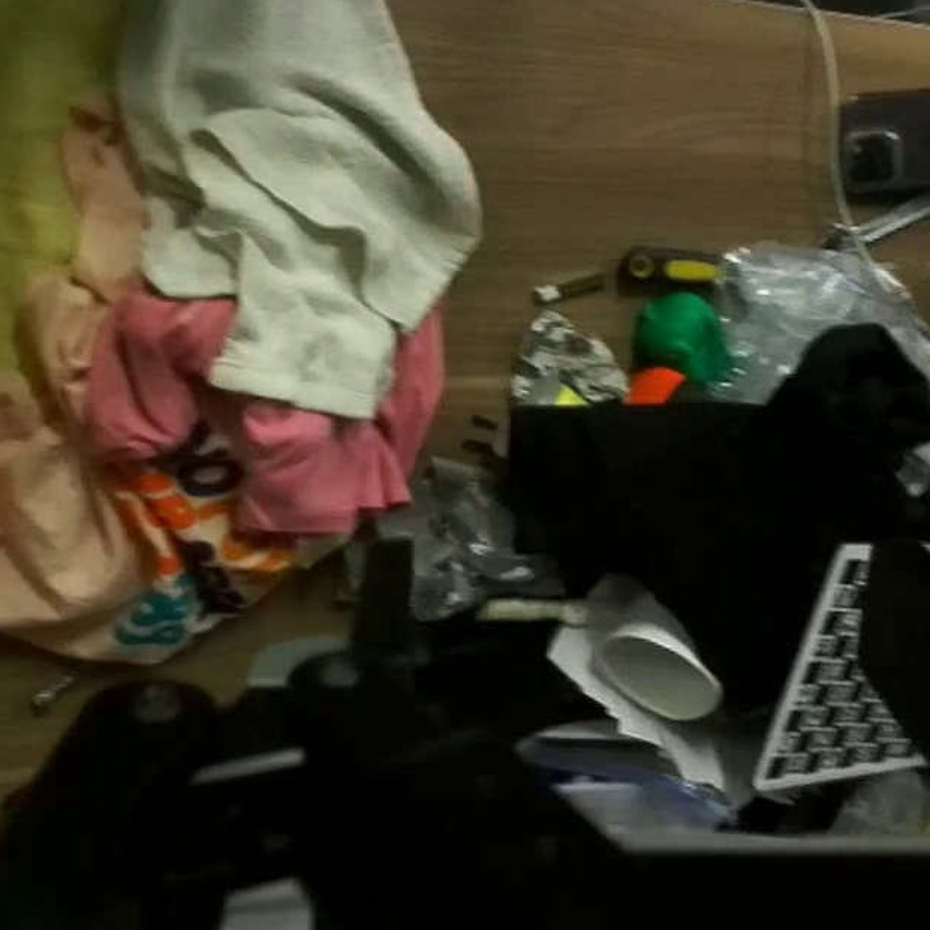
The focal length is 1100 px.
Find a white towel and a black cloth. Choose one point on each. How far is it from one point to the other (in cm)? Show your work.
White towel: at (309, 174), depth ≈ 68.9 cm
Black cloth: at (701, 496), depth ≈ 77.1 cm
Offset in the image plane ≈ 33.6 cm
Depth offset = 77.1 − 68.9 = 8.2 cm
Straight-line distance = √(offset in the image plane² + depth offset²) = √(33.6² + 8.2²) = 34.6 cm
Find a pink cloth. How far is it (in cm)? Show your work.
Location: (328, 466)
Opposite edges: (88, 400), (428, 426)
Apparent size = √((428 − 88)² + (426 − 400)²) = 341 px
Real size ≈ 22.9 cm
Depth = focal length × real size ÷ apparent size = 1100 × 22.9 ÷ 341 = 73.9 cm
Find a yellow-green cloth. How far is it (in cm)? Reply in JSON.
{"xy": [9, 32], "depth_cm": 64.8}
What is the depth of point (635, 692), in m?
0.806
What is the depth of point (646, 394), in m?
0.821
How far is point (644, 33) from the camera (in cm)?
81.9
